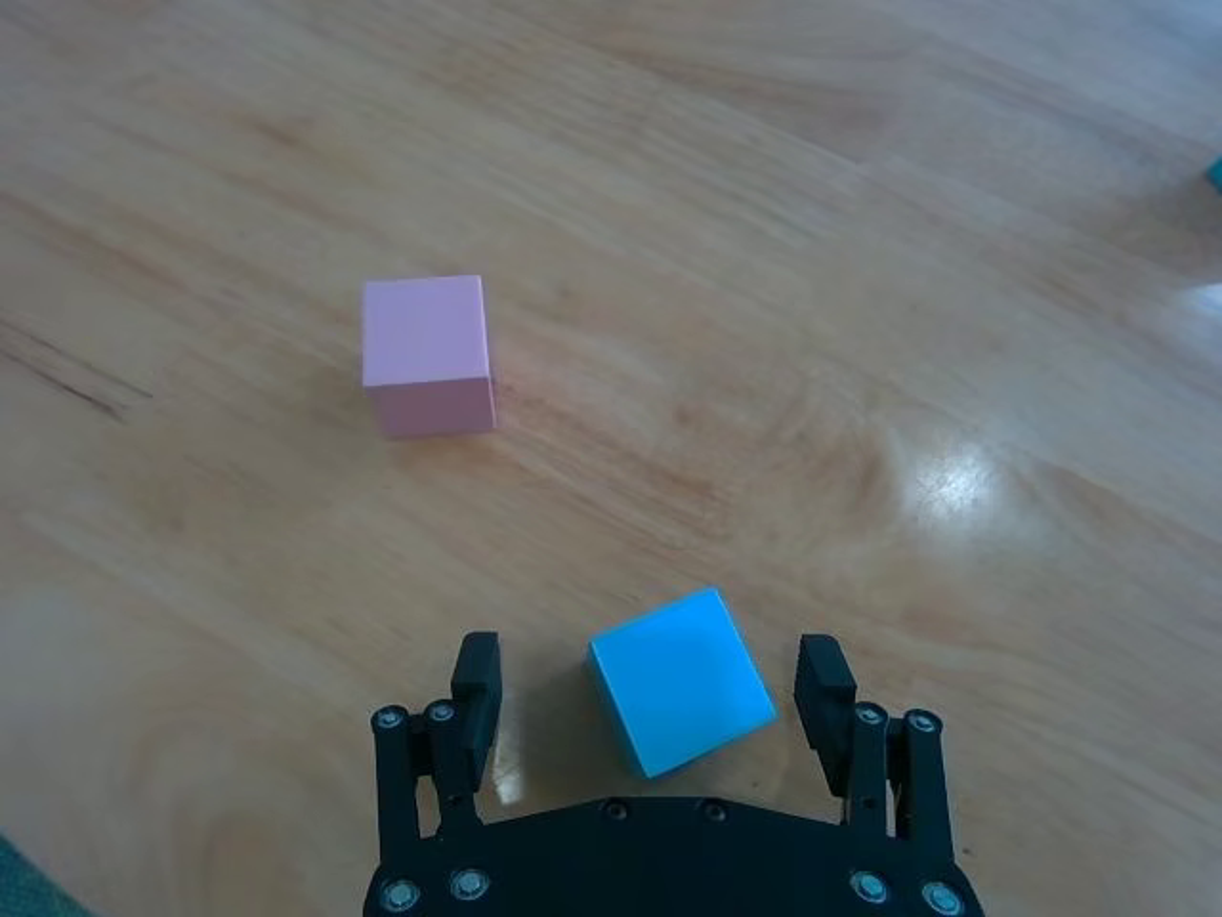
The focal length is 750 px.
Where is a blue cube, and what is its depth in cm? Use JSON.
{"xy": [684, 692], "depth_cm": 15.2}
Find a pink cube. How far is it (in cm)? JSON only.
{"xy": [426, 333], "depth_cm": 18.1}
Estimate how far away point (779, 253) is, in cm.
23.6
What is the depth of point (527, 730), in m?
0.18
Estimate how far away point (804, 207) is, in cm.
24.4
